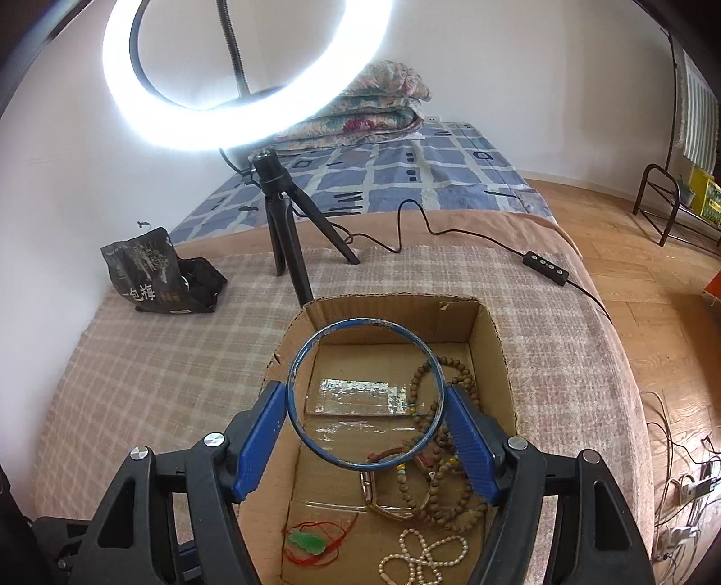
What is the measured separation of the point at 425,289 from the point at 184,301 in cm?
33.0

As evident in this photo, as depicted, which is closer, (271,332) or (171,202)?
(271,332)

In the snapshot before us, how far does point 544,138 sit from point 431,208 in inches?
51.14

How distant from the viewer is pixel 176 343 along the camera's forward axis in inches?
13.06

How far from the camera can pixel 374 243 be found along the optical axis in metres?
0.408

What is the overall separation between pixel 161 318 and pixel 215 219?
371mm

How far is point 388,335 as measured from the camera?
269mm

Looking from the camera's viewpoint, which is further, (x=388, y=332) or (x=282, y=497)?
(x=388, y=332)

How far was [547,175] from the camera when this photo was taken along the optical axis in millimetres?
1218

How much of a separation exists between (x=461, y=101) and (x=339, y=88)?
1.371 meters

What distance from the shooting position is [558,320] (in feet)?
0.863

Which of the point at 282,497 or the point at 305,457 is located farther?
the point at 305,457

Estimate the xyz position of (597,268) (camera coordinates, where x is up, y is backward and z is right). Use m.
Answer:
(0.162, -0.745, 0.868)

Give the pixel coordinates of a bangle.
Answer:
(365, 394)

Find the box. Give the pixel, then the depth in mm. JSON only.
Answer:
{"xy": [495, 361], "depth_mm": 195}

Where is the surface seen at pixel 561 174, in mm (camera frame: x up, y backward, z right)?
(820, -1184, 1180)

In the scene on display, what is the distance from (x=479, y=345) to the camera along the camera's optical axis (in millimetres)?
230

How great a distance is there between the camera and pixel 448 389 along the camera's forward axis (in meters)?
0.112

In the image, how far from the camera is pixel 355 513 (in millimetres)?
173
